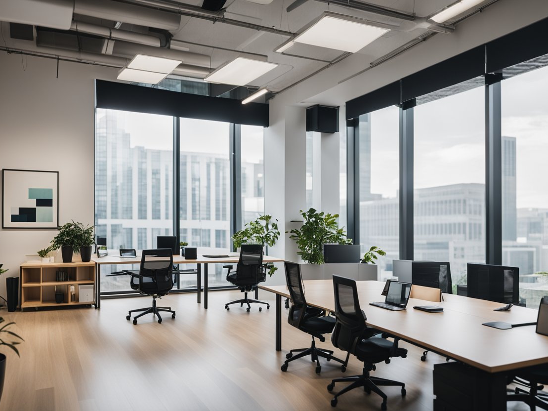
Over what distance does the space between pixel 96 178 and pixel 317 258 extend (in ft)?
14.6

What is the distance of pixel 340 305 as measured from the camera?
3.92 metres

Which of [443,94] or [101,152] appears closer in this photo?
[443,94]

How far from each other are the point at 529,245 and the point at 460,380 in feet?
13.1

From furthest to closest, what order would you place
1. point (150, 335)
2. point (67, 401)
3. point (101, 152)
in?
point (101, 152) > point (150, 335) > point (67, 401)

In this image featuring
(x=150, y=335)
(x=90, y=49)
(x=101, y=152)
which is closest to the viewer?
(x=150, y=335)

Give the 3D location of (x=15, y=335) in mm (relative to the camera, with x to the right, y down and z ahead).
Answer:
(-1843, 925, 3280)

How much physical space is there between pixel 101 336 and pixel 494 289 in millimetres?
4698

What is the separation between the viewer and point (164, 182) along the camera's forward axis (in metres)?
9.38

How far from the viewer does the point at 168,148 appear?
9.46 meters

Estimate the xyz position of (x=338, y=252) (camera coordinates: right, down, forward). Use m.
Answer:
(1.11, 0.81, 8.00)

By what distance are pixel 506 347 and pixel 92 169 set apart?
7251 millimetres

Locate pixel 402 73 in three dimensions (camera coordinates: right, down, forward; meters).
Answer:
(1.87, -1.93, 6.76)

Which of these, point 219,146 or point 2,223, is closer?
point 2,223

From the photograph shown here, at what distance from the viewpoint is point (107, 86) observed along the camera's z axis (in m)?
8.46

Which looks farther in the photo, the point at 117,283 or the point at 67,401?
the point at 117,283

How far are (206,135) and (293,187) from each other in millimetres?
2198

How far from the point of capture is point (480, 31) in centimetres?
557

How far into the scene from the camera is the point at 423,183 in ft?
25.7

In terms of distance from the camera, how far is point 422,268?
5.42 metres

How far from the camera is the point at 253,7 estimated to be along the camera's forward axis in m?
5.83

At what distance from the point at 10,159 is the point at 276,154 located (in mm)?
4870

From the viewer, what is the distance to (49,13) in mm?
4952
